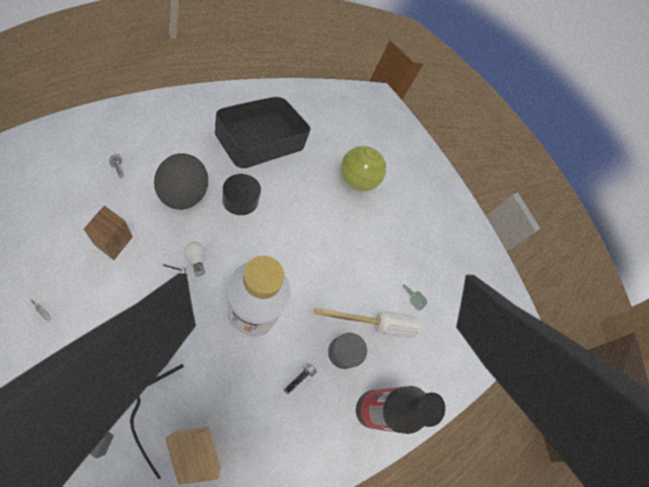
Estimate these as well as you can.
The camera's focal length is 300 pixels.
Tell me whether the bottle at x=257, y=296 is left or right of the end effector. left
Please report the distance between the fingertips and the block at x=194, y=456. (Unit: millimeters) about 201mm
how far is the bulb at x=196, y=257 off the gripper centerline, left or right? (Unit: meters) 0.137m left
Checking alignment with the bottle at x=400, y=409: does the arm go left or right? right
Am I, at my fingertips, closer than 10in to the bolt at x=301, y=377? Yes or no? yes
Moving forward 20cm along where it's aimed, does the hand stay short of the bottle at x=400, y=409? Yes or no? no
